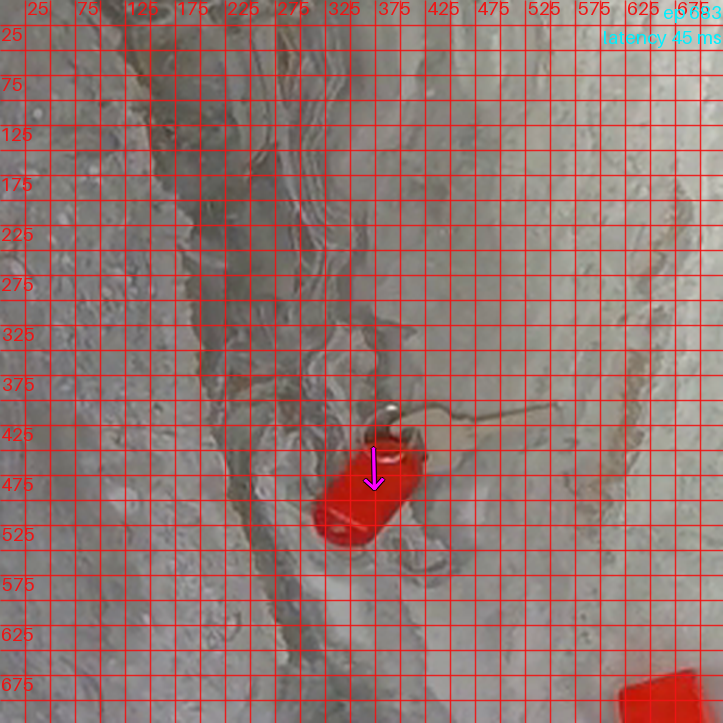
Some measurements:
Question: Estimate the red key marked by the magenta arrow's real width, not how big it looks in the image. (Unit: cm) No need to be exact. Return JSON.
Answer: {"answer_cm": 2}

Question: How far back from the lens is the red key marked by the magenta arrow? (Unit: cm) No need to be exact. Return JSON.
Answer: {"answer_cm": 35}

